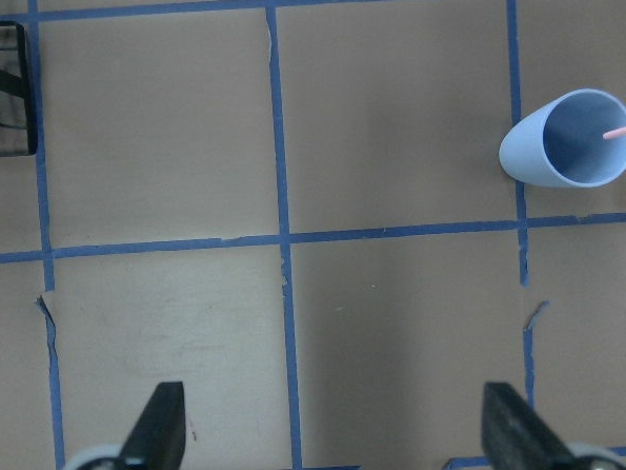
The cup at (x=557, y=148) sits 0.423 m from the gripper's fingertips.
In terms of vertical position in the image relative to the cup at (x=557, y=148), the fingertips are further down.
